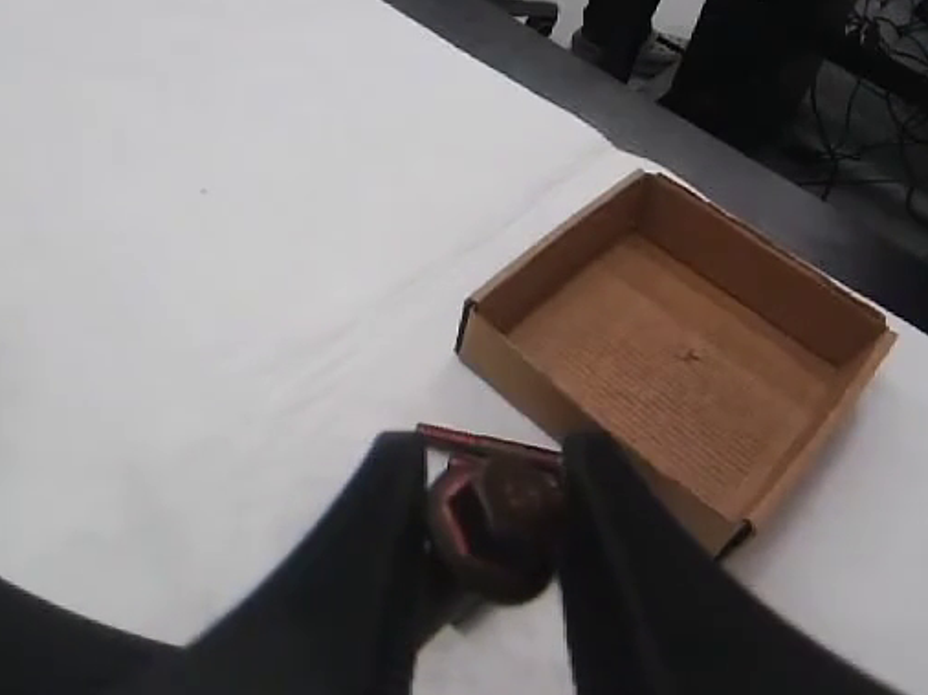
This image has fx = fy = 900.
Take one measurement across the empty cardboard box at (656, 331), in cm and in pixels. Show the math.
True span ~ 15.4 cm
Edge pixels: (537, 242), (817, 450)
Span in the image = sqrt((817 - 537)**2 + (450 - 242)**2) = 349 px
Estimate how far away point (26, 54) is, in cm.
52.1
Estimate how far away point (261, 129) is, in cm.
51.6
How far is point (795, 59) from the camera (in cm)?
172.9
